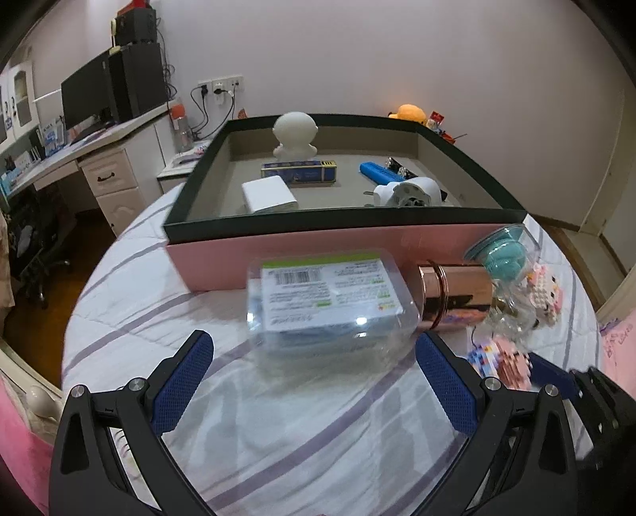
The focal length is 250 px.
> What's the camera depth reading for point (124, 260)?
Maybe 17.6 cm.
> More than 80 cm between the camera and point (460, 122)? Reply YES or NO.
YES
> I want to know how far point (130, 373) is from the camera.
Around 11.1 cm.
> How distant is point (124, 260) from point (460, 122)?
Approximately 157.8 cm.
